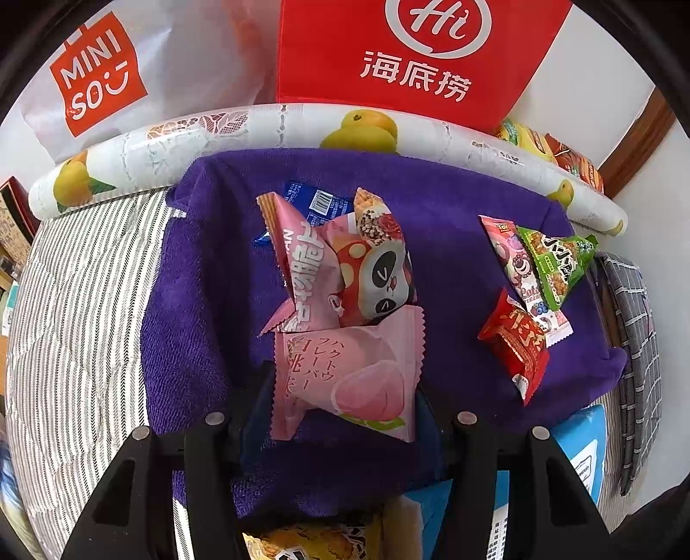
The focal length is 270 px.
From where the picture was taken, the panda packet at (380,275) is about 11.4cm away.
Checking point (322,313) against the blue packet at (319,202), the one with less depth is point (322,313).
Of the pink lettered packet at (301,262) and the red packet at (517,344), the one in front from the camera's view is the pink lettered packet.
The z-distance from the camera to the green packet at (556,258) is 15.4cm.
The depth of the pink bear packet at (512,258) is 17.8cm.
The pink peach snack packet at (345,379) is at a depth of 9.4cm.
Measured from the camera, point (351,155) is 16.7cm away.
